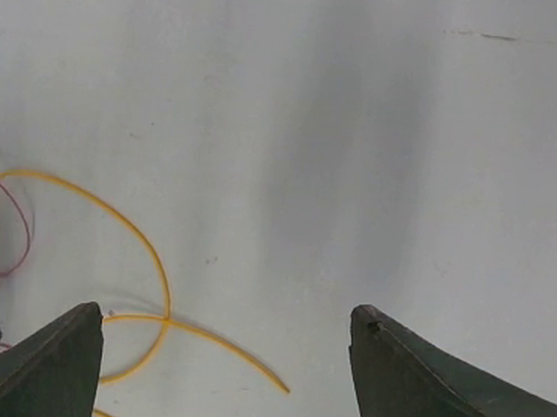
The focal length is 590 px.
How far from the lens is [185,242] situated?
0.862ft

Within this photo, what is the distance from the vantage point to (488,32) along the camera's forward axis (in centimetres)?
22.3

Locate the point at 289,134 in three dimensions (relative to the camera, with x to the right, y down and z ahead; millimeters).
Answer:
(4, -30, 245)

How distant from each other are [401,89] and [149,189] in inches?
4.56

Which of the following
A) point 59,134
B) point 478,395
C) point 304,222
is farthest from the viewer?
point 59,134

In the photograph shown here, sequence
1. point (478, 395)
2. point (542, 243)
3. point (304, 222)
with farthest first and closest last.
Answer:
1. point (304, 222)
2. point (542, 243)
3. point (478, 395)

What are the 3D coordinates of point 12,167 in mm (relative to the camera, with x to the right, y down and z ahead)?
(-131, -21, 280)

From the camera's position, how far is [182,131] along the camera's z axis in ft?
0.840

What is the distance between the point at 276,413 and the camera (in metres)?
0.263

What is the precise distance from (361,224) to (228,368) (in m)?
0.091

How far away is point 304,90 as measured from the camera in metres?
0.241

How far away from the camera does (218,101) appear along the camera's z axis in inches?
9.85

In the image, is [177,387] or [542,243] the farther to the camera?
[177,387]

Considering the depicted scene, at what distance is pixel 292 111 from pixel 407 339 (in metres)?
0.145

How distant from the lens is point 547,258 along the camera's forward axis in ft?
0.746

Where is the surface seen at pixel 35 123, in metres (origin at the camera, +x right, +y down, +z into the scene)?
(-0.116, -0.041, 0.274)

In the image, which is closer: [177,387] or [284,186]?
[284,186]

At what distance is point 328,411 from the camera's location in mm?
257

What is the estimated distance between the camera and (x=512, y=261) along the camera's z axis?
0.230m

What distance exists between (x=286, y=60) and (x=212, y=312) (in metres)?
0.114

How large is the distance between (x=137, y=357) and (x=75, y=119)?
117mm

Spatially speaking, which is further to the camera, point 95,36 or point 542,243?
point 95,36

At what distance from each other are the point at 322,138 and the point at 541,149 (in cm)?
8.1
